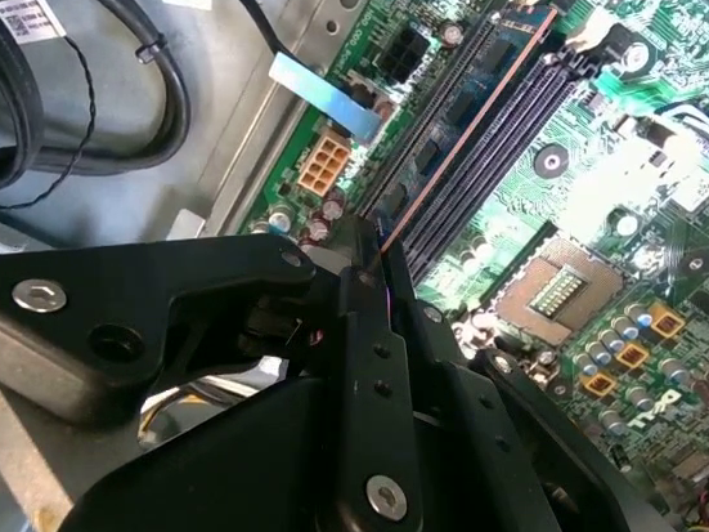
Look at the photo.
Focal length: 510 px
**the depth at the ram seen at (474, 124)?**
about 0.160 m

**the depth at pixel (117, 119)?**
about 0.181 m

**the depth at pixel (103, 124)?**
about 0.182 m

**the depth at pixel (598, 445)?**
about 0.244 m

